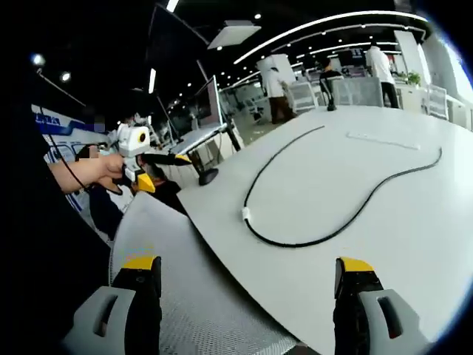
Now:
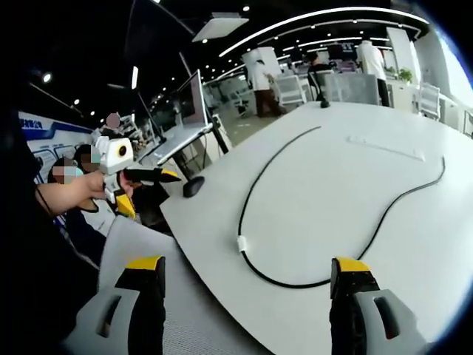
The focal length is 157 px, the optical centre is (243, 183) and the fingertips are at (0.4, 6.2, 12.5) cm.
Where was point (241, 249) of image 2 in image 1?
[244, 217]
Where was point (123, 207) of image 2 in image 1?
[143, 184]
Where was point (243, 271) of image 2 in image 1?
[246, 236]
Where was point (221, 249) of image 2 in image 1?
[228, 221]
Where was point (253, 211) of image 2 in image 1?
[259, 191]
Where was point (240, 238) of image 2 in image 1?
[244, 209]
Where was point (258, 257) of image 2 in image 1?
[260, 224]
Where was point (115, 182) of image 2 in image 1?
[135, 163]
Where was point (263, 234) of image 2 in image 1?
[266, 207]
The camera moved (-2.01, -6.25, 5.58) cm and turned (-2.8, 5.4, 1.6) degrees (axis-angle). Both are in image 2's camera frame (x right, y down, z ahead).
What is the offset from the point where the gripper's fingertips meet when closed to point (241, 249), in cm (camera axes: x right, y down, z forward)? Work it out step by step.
Same point in image 1: (244, 217)
Lens distortion: too large to triangulate
Depth by eye ≈ 26.8 cm
Right of the camera ≈ -0.3 cm
Down from the camera ≈ 12.0 cm
From the fingertips = (right, down, depth) - fingertips = (-0.3, 12.0, 26.8) - (0.4, 6.2, 12.5) = (-0.7, 5.8, 14.3) cm
Between the fingers? no
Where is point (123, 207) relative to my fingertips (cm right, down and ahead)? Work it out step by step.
Same point in image 1: (143, 184)
Lens distortion: too large to triangulate
Depth by eye ≈ 19.2 cm
Right of the camera ≈ -19.0 cm
Down from the camera ≈ 3.8 cm
From the fingertips = (right, down, depth) - fingertips = (-19.0, 3.8, 19.2) - (0.4, 6.2, 12.5) = (-19.4, -2.4, 6.7) cm
Between the fingers? no
